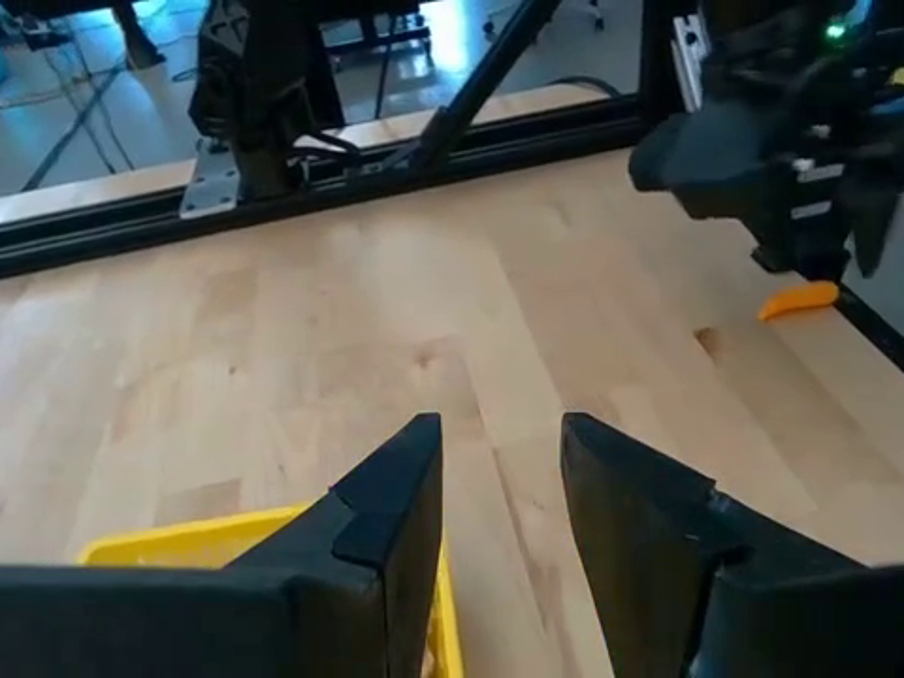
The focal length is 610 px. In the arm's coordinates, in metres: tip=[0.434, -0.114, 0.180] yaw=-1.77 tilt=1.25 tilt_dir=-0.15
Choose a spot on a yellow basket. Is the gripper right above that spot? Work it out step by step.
Yellow basket: at (206, 543)
Spot straight below the gripper: below the image
Offset right in the image ≈ -0.129 m
Offset up in the image ≈ 0.073 m
Image right, in the arm's axes = (cos(yaw), sin(yaw)) = (cos(-1.77), sin(-1.77)) = (-0.198, -0.980)
Image up, in the arm's axes = (-sin(yaw), cos(yaw)) = (0.980, -0.198)
Move = offset right × image right + offset up × image up = -0.129 × (-0.198, -0.980) + 0.073 × (0.980, -0.198) = (0.097, 0.112) m
New position = tip + move = (0.434, -0.114) + (0.097, 0.112) = (0.531, -0.002) m
Distance to move = √(0.097² + 0.112²) = 0.148 m
Lined up (within 0.02 m)? 0.148 ≥ 0.02, so no
